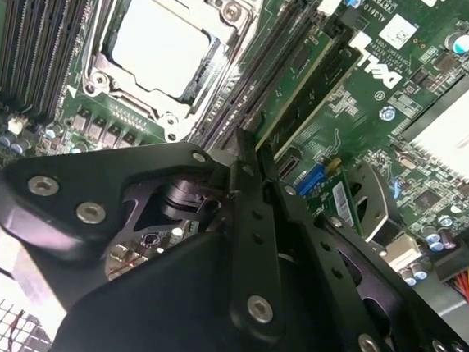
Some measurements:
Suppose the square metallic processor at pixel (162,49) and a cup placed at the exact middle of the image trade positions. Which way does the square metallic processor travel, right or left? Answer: right
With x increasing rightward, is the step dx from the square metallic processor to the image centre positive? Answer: yes
